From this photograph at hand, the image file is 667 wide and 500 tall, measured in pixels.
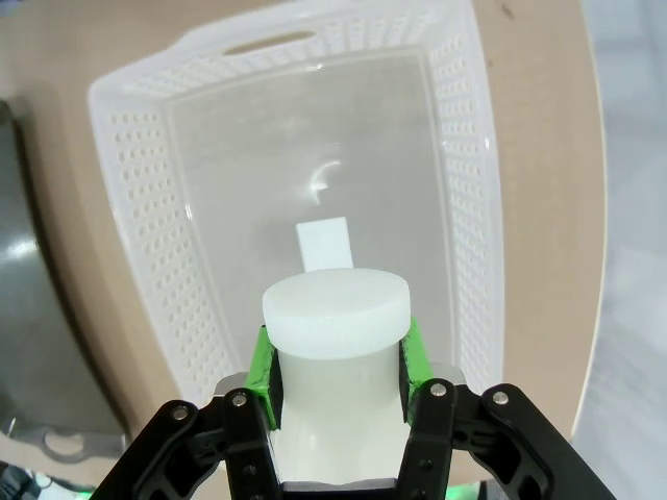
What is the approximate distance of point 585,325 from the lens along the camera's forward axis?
29.3cm

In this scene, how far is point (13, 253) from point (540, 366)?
52.5 centimetres

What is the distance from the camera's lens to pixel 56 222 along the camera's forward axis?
0.27 metres

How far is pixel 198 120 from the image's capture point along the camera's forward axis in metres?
0.24

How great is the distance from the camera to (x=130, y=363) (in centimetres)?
31.7

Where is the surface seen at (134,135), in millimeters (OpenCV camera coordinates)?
(-126, -78, 208)

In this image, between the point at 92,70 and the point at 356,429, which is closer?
the point at 356,429

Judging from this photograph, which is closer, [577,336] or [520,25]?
[520,25]

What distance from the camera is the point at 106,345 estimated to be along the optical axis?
0.31m

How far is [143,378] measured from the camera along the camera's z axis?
1.059 ft

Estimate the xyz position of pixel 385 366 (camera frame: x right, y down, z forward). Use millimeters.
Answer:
(17, 36, 125)

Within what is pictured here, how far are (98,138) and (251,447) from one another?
0.19 m

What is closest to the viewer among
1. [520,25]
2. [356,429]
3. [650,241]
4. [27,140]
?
[356,429]

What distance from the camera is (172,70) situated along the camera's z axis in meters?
0.18

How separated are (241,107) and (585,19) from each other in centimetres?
27.7

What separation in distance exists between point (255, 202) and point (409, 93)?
132 mm

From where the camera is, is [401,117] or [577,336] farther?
[577,336]

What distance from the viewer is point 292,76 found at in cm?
23.4

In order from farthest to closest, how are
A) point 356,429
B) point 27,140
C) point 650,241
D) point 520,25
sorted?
point 650,241 > point 27,140 > point 520,25 > point 356,429

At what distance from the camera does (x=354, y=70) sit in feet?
0.76

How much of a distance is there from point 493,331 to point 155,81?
0.837 ft

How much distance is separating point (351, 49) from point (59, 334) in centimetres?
37.1

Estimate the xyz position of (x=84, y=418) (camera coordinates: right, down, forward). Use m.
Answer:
(-0.291, 0.185, 0.346)
